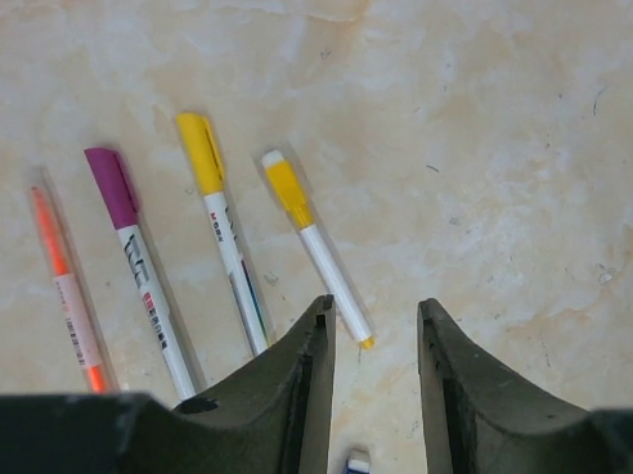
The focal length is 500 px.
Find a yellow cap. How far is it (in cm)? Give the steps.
Location: (196, 130)
Opposite edges: (190, 113), (216, 192)
Size in the image = √((216 − 190)² + (192 − 113)²) = 83 px
True size ≈ 4.1 cm
Distance from the camera = focal length × true size ÷ size in the image = 500 × 4.1 ÷ 83 = 24.7 cm
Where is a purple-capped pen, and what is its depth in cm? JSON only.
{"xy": [107, 166], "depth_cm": 24.5}
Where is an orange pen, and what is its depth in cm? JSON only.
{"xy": [79, 324], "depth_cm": 25.1}
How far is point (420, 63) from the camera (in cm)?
27.0
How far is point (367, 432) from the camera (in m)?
0.278
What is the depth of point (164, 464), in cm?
3.8
